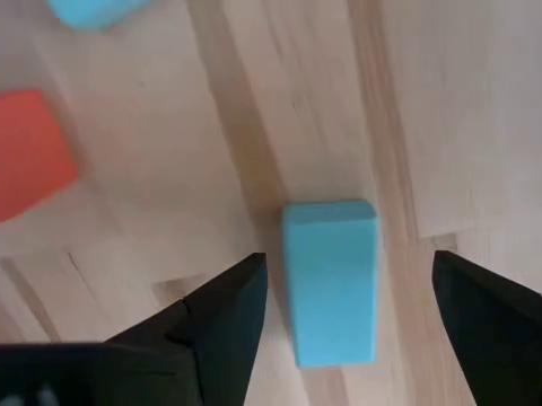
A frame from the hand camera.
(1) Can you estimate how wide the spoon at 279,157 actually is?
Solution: not in frame
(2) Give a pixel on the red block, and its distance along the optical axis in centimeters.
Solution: 1,158, 8.8 centimeters
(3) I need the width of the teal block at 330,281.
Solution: 3.0 centimeters
